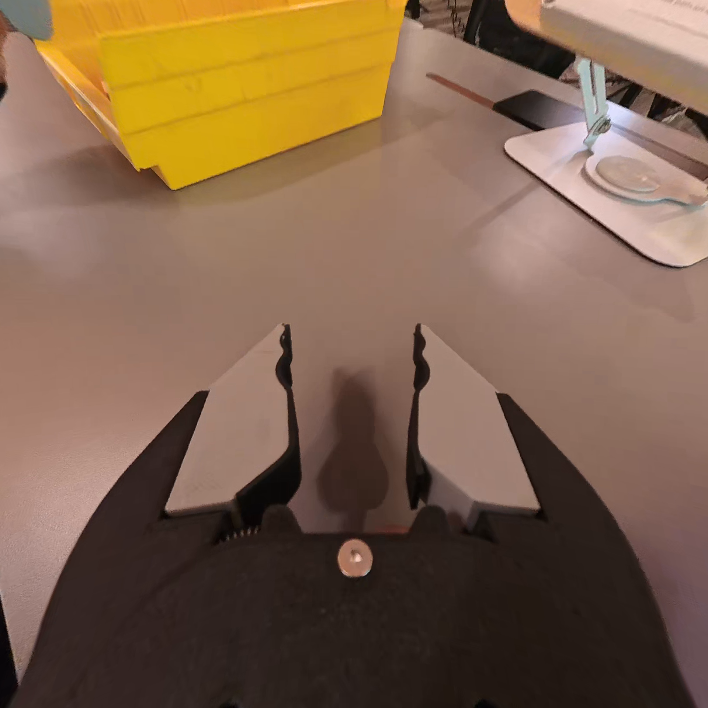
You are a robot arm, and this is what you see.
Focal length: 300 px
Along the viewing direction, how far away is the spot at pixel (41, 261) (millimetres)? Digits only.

219

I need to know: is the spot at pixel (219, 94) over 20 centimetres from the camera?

yes

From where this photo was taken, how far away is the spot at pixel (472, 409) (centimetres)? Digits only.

8.6

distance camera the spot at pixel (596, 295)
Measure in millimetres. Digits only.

235

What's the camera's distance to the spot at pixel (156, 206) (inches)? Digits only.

10.2

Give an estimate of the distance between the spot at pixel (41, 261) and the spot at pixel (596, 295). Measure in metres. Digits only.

0.424

